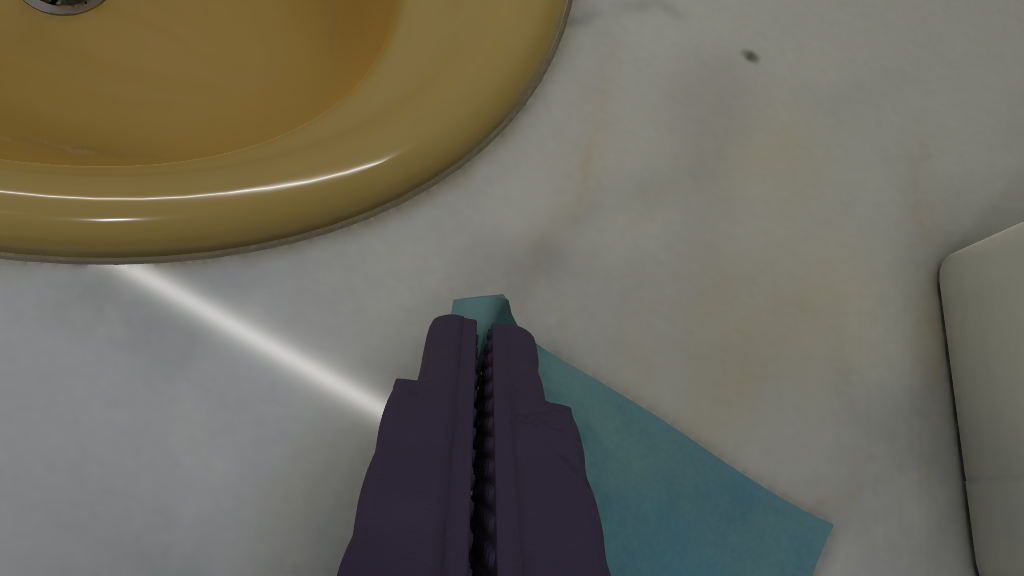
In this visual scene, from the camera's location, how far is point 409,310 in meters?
0.303

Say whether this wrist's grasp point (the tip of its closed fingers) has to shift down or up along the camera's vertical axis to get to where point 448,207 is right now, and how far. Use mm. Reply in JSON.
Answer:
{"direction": "up", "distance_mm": 50}

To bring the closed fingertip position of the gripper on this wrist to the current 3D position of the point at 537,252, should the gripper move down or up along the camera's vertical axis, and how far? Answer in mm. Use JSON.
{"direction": "up", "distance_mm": 33}

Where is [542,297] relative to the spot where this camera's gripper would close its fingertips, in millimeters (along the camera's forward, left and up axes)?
(106, -21, 16)

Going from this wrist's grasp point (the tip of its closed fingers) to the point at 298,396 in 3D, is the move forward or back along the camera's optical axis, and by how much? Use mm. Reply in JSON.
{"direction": "forward", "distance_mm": 82}

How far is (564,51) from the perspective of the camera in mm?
342

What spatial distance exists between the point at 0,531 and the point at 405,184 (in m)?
0.176

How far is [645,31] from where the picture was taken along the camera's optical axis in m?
0.350

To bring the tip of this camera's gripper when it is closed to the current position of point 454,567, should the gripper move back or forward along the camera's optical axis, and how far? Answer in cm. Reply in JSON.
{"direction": "back", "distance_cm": 10.2}

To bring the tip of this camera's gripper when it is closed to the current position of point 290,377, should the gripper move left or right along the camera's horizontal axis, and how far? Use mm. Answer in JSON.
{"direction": "left", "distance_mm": 69}

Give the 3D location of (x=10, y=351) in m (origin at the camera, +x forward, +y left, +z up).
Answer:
(0.279, 0.170, -0.022)

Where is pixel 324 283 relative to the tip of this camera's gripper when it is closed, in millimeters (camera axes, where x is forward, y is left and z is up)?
(94, 60, 21)

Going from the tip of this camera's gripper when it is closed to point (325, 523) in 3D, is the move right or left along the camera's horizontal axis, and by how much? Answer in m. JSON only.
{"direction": "left", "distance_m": 0.054}

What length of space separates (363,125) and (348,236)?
0.042 meters

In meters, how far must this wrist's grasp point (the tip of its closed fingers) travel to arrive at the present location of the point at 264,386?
0.114

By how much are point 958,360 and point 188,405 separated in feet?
0.953

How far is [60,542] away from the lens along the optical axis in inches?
10.47

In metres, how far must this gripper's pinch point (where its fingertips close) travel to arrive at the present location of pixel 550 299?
0.109

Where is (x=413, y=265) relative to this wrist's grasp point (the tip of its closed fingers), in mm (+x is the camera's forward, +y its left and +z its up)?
(101, 28, 28)

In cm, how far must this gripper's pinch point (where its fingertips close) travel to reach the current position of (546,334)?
10.4
